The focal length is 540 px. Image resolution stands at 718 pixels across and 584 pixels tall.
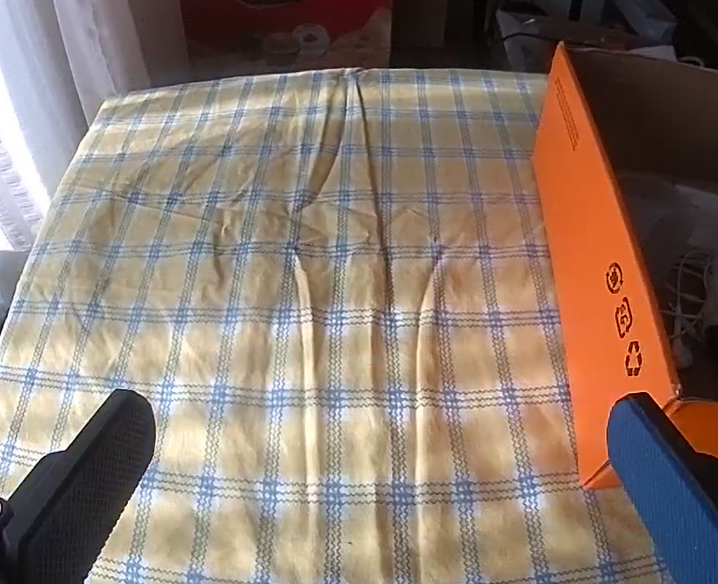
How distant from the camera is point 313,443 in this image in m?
0.24

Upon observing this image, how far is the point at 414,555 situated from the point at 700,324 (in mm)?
203

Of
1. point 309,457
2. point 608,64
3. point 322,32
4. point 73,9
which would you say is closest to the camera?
point 309,457

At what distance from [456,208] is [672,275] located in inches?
5.65

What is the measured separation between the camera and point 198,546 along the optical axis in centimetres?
21.3

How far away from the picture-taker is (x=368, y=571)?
205mm

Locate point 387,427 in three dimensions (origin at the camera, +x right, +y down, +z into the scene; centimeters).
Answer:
(1.3, 6.3, 24.8)

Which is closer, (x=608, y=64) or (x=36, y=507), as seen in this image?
(x=36, y=507)

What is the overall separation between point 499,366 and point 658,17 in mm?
928

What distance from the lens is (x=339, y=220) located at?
1.088 feet

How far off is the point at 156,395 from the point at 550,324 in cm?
21.2

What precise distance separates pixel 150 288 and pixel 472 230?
0.20m

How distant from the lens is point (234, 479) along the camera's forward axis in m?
0.23

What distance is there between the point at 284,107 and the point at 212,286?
0.18 metres

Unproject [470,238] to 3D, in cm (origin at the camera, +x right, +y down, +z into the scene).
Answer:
(6.7, -3.2, 32.2)

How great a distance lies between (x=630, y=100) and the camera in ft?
1.03

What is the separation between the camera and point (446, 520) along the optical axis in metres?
0.22

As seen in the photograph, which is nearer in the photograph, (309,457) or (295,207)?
(309,457)

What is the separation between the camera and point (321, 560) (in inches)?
8.22

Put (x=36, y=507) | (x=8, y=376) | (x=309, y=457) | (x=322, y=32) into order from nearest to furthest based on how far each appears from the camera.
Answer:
(x=36, y=507), (x=309, y=457), (x=8, y=376), (x=322, y=32)

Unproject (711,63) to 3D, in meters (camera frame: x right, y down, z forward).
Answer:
(0.581, -0.364, 0.697)

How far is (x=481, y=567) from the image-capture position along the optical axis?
20.6 cm
